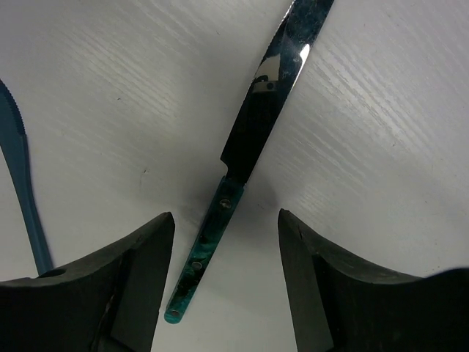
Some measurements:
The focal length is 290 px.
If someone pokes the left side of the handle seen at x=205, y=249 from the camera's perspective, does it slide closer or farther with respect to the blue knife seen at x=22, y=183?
farther
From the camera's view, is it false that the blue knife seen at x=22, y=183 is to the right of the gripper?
yes
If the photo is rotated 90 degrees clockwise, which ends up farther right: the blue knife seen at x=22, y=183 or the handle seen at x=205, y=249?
the blue knife
